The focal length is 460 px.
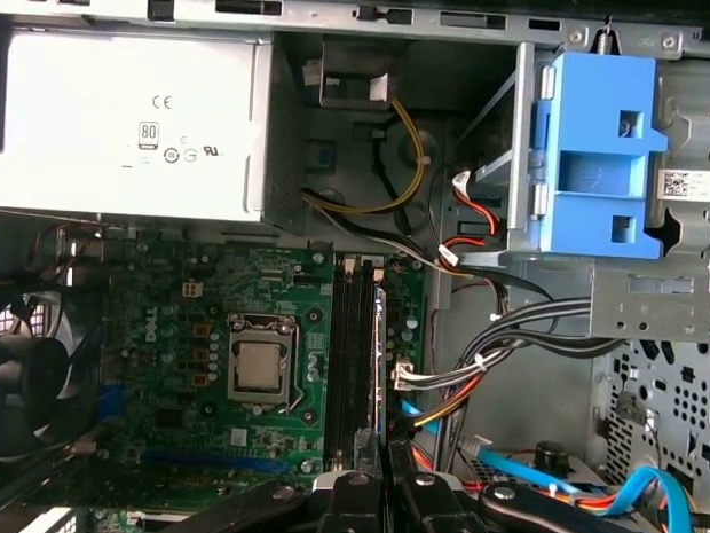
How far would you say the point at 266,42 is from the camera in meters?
0.193

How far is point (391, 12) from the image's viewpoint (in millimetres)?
185

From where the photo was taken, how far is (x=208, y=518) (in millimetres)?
90

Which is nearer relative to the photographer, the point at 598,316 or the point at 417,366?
the point at 598,316

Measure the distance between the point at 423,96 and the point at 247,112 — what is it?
0.464 feet

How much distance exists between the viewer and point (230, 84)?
0.194 metres

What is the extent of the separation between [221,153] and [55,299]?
0.143 meters

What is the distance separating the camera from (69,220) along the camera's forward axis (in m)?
0.276

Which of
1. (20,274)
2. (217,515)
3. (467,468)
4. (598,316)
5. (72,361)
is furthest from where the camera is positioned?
(467,468)

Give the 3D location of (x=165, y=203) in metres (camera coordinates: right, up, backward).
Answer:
(-0.082, 0.027, -0.195)

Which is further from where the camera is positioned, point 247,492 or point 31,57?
point 31,57

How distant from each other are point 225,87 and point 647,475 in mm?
273

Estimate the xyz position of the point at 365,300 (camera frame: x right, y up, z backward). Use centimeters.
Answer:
(0.8, -2.5, -32.9)

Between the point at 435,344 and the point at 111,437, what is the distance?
10.05 inches

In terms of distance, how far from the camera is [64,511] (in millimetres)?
314

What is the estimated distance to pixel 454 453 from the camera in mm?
279

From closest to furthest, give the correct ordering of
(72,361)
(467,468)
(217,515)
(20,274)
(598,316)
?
1. (217,515)
2. (598,316)
3. (20,274)
4. (72,361)
5. (467,468)

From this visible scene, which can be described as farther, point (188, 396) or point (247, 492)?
point (188, 396)

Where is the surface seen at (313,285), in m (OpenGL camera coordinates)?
(-0.031, -0.014, -0.337)

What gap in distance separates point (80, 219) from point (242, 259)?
0.107 meters

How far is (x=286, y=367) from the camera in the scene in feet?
1.094

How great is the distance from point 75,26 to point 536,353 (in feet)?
1.160

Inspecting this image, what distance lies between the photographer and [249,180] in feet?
0.638
